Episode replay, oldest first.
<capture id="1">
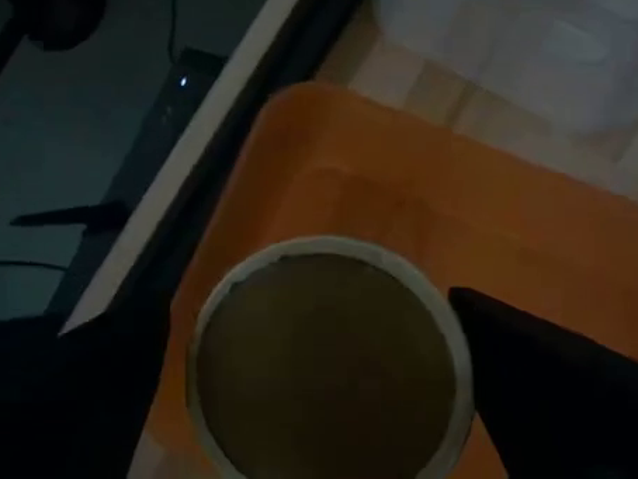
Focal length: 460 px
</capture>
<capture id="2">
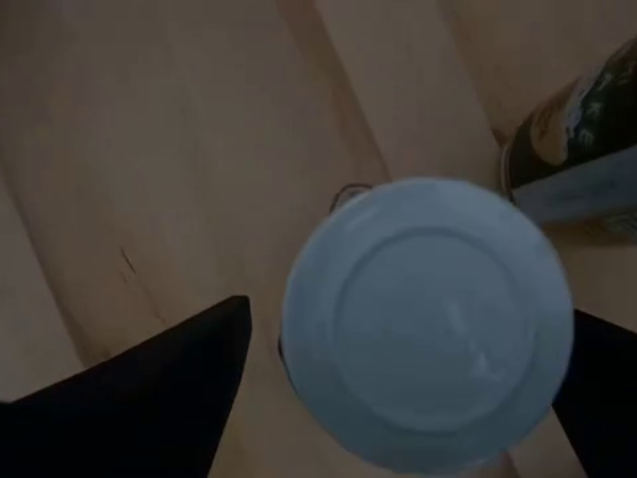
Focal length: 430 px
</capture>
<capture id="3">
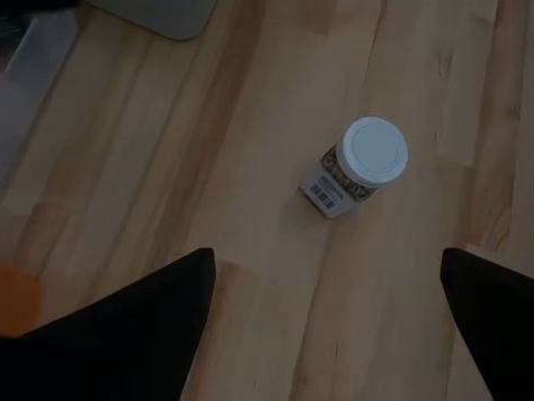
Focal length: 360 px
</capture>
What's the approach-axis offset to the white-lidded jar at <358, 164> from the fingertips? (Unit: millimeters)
122 mm.

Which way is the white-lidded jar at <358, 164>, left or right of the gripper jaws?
Right.

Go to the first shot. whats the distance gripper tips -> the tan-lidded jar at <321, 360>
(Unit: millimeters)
19 mm.

